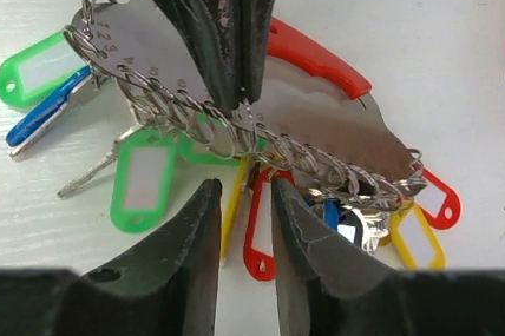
Query: Cropping slivers off the image's upper edge, which object is lost sooner, the green-tagged key @ (31, 73) or the yellow-tagged key @ (411, 234)?
Result: The green-tagged key
Query: Cropping slivers off the image's upper edge, which object is lost sooner, the blue-tagged key @ (78, 89) or the yellow-tagged key @ (411, 234)?
Result: The blue-tagged key
Query: Using column numbers that increase to the right, is the column of the yellow-tagged key @ (411, 234) the bigger number compared with the green-tagged key @ (31, 73)?
Result: Yes
Query: Swinging the camera right or left would put the blue-tagged key @ (78, 89) closer to the centre of view. Which is it?
Result: Left
Query: Suppose the photo fades out column by column, beginning on the right. Is the green-tagged key @ (31, 73) gone before the middle of the picture?
Result: No
